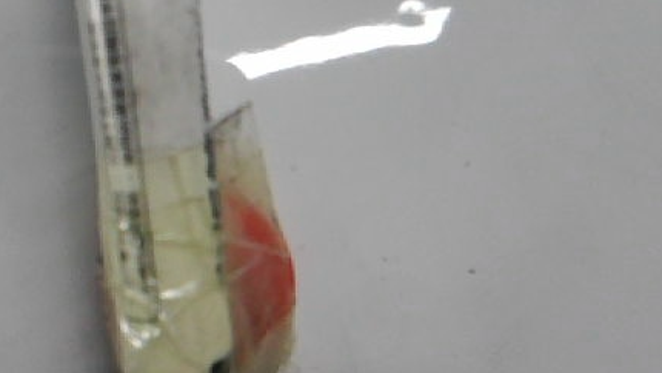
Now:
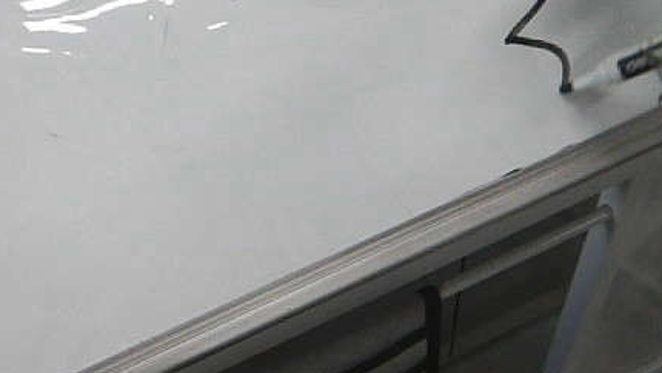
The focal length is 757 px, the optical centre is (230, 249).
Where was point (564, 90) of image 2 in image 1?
out of view
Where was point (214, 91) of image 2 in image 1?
out of view
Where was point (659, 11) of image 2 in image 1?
out of view
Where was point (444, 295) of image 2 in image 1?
out of view
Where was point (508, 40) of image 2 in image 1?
out of view
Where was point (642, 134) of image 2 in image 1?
out of view
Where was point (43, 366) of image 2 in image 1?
out of view
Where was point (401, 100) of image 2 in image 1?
out of view
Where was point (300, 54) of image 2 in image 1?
out of view
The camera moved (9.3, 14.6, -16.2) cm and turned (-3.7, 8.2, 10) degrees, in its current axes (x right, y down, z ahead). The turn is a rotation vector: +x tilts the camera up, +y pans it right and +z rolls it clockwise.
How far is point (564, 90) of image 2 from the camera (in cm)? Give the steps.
Match in image 1: out of view, so can't triangulate
Depth by eye ≈ 38.4 cm
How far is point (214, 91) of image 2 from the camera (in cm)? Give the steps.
Match in image 1: out of view, so can't triangulate
Depth by eye ≈ 33.4 cm
